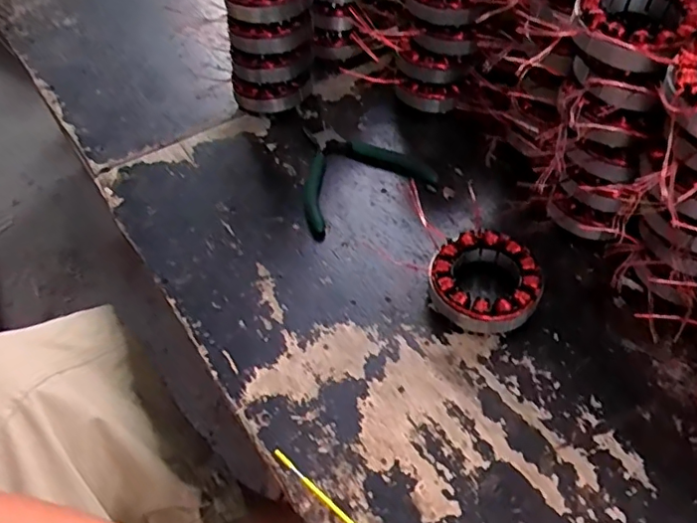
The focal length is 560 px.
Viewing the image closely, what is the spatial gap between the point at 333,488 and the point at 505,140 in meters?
0.383

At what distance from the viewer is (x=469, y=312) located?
41.5 cm

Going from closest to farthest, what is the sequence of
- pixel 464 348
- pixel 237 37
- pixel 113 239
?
pixel 464 348 < pixel 237 37 < pixel 113 239

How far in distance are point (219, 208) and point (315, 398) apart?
22.1 centimetres

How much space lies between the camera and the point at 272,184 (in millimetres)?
553

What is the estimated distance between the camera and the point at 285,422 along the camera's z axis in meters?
0.391

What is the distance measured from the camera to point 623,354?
0.412m

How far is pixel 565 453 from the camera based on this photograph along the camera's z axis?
0.365 metres

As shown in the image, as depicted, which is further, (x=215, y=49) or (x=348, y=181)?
(x=215, y=49)

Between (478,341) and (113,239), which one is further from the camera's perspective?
(113,239)

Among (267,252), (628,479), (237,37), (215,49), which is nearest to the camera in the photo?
(628,479)

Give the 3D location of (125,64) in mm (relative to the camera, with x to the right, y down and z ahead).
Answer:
(-257, -229, 668)

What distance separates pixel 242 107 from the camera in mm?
617

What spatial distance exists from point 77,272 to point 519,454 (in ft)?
4.181

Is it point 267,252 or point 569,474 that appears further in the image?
point 267,252

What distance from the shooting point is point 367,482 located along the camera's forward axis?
0.360 m

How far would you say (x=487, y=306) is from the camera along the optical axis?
1.362ft

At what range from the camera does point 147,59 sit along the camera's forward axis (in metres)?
0.673

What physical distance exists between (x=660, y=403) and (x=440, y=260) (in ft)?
0.620

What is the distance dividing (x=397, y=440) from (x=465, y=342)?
0.315 ft

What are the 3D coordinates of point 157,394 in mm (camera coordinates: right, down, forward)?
(-179, 125, 543)

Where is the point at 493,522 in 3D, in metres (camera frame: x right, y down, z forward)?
(0.089, 0.160, 0.337)

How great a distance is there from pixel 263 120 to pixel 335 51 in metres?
0.131
